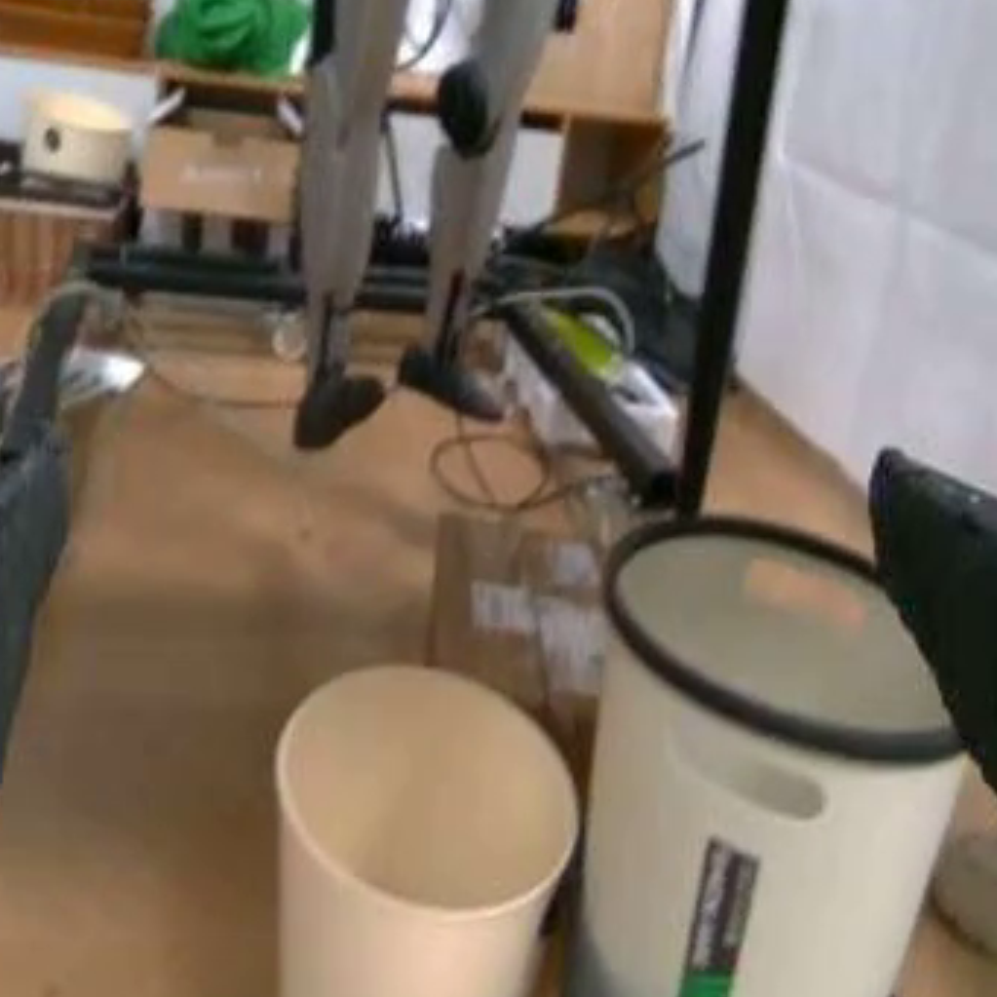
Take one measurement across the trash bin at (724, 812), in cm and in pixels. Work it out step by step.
Physical size ≈ 19.6 cm
Edge pixels: (590, 800), (940, 833)
Apparent size = sqrt((940 - 590)^2 + (833 - 800)^2) = 352 px
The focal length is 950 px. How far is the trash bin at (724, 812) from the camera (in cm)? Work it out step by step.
Distance = focal length * physical size / apparent size = 950 * 19.6 / 352 = 52.9 cm
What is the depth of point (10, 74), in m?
2.220
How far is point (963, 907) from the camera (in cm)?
101.1
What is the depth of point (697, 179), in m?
2.388
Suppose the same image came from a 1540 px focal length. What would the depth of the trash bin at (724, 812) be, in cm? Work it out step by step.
Distance = focal length * physical size / apparent size = 1540 * 19.6 / 352 = 85.8 cm
